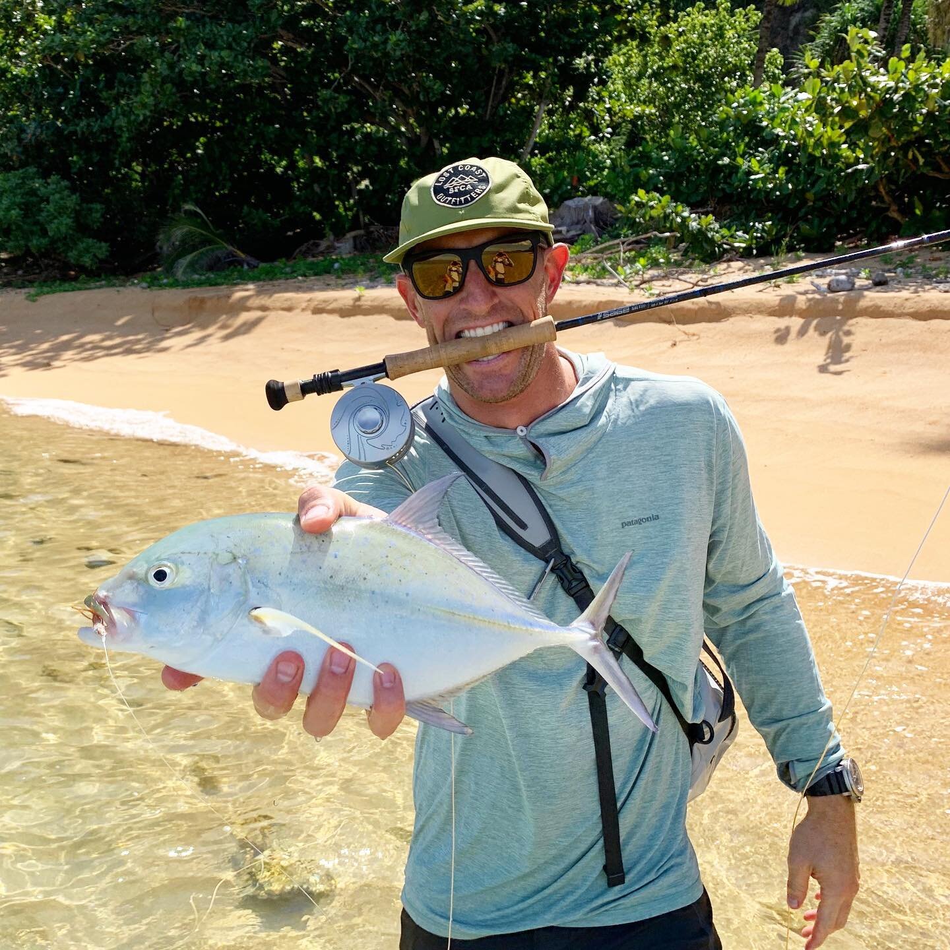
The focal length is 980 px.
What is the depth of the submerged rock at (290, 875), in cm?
359.6
